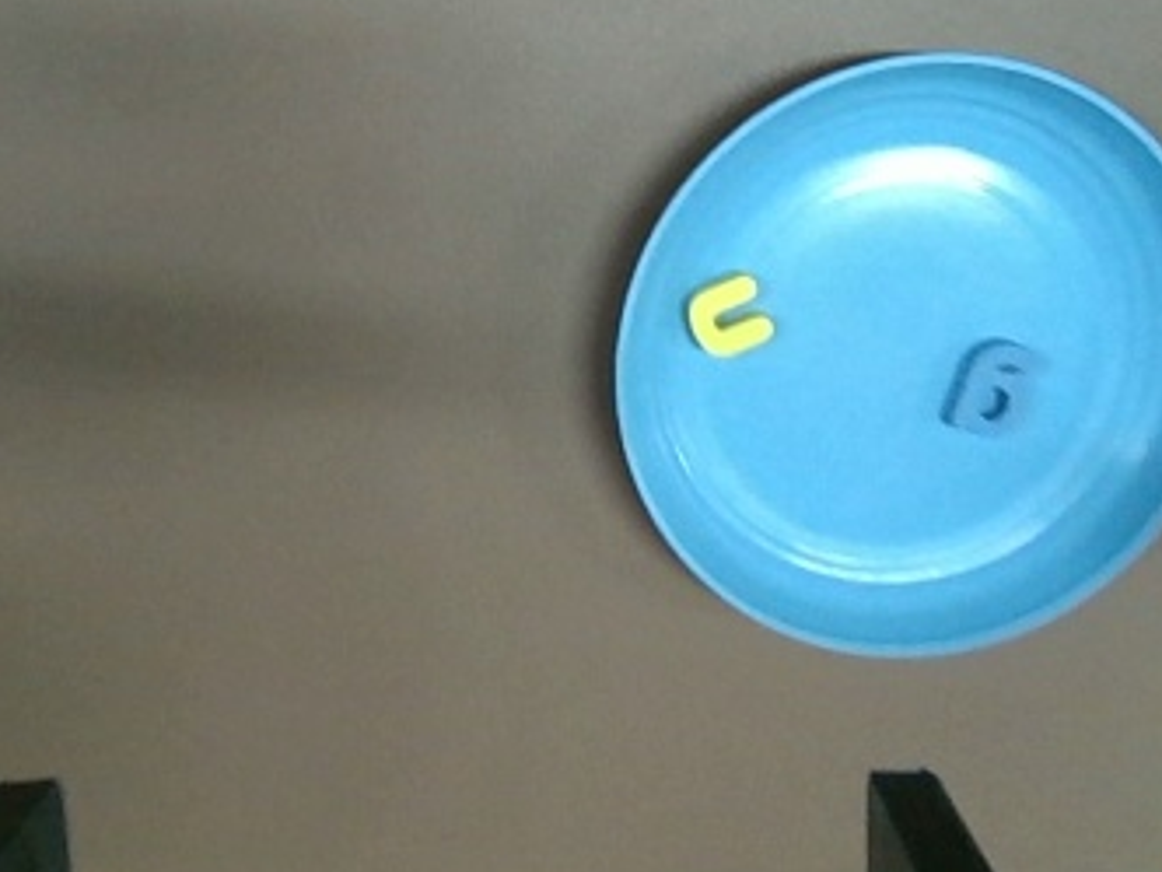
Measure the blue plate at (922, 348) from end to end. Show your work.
Actual size ≈ 19.5 cm
Edge pixels: (702, 576), (1145, 133)
Apparent size = √((1145 - 702)² + (576 - 133)²) = 626 px
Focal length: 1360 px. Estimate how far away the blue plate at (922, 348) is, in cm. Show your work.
Depth = focal length · actual size / apparent size = 1360 · 19.5 / 626 = 42.4 cm
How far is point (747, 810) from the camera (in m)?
0.48
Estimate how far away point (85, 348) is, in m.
0.43
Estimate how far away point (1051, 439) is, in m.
0.45
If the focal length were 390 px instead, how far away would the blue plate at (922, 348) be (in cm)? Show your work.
Depth = focal length · actual size / apparent size = 390 · 19.5 / 626 = 12.1 cm
